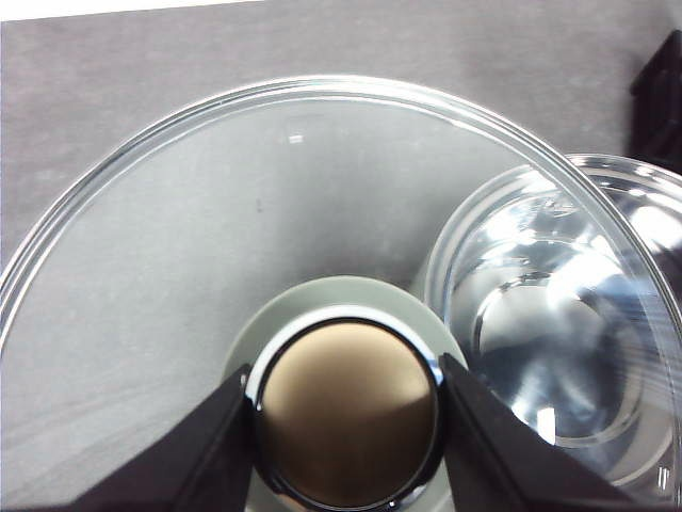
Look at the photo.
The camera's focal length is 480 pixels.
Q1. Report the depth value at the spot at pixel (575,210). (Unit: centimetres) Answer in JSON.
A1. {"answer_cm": 19.0}

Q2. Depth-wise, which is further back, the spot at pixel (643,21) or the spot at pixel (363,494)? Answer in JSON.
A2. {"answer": "spot at pixel (643,21)"}

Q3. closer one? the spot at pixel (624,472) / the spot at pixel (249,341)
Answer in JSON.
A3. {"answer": "spot at pixel (249,341)"}

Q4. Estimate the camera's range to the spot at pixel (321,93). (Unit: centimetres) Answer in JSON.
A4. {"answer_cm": 18.3}

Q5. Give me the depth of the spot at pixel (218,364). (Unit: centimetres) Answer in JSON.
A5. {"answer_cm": 41.8}

